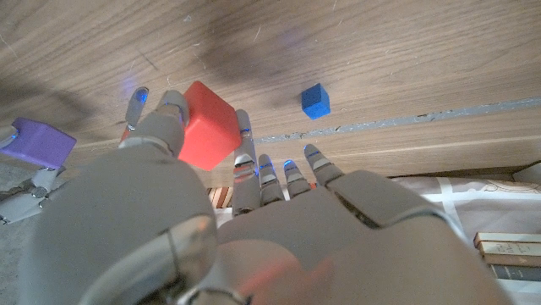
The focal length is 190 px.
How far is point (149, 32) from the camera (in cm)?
17.8
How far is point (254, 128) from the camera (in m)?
0.311
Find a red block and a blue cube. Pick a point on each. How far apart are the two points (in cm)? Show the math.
Red block: at (205, 127), depth: about 12.6 cm
Blue cube: at (314, 100), depth: about 21.5 cm
Gap across the image: about 10.4 cm
Depth gap = 21.5 - 12.6 = 8.9 cm
Total distance = sqrt(gap across the image^2 + depth gap^2) = sqrt(10.4^2 + 8.9^2) = 13.7 cm
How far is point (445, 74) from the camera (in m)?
0.198
